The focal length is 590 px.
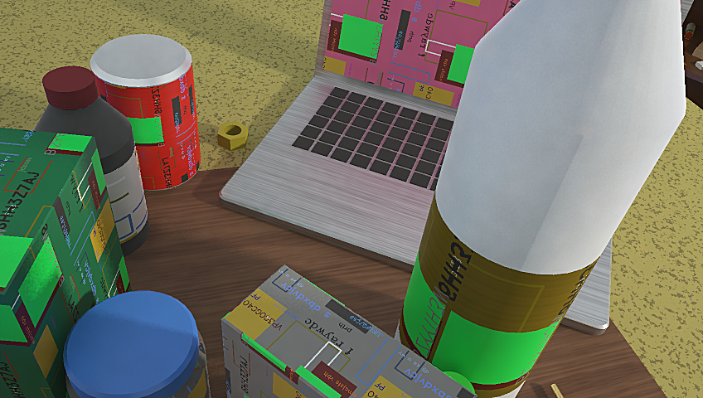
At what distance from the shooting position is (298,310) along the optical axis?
0.221 meters

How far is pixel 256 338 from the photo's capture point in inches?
8.30

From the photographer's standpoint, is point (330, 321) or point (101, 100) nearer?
point (330, 321)

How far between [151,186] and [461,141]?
0.316 metres

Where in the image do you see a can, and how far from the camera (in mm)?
(153, 104), 436 mm

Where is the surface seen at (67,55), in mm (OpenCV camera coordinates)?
(-307, -156, 635)

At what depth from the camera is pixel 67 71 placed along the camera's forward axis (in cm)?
37.1

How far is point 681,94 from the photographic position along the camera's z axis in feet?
0.735

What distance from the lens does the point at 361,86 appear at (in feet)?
2.050

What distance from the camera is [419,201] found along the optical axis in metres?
0.506

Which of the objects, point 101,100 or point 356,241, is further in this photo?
point 356,241

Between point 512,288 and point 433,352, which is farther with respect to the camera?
point 433,352

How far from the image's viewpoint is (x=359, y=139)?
560 millimetres

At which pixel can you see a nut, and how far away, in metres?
(232,135), 0.543 metres

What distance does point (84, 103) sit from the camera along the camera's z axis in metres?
0.365

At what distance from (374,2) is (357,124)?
0.400ft

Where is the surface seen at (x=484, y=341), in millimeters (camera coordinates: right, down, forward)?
(69, 74, 306)

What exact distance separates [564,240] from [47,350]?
0.781 ft

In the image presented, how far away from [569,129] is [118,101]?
336 millimetres
